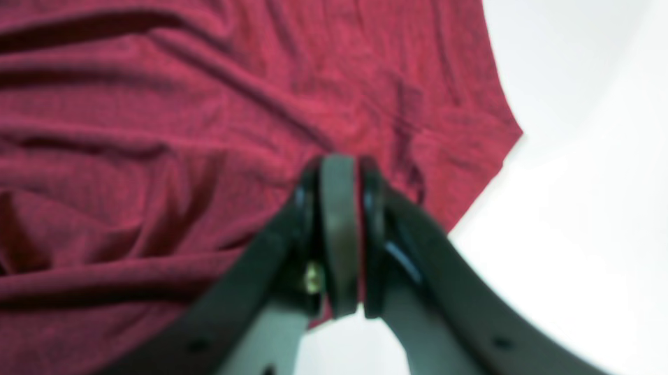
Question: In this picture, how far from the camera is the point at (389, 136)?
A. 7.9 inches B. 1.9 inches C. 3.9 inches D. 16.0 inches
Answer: A

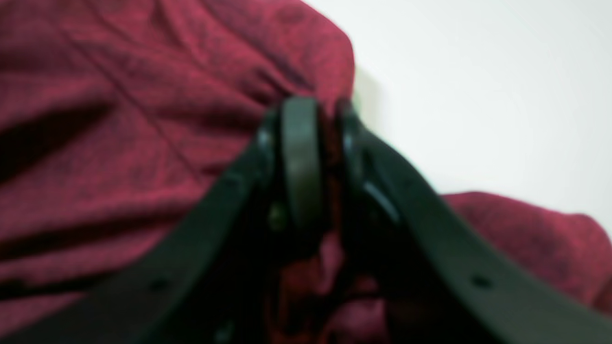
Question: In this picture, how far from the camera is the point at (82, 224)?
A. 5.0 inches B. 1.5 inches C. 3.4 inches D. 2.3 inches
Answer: A

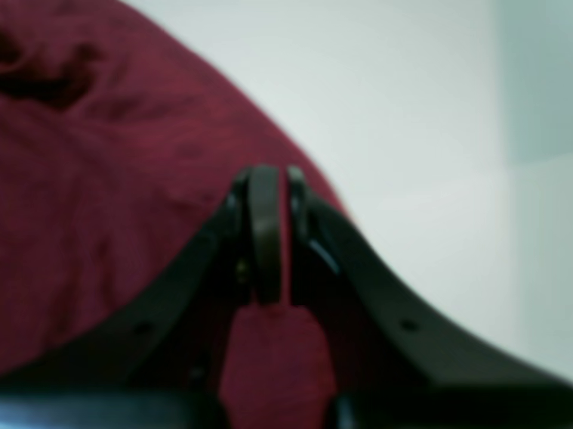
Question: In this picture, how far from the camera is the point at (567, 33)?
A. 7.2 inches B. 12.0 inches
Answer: A

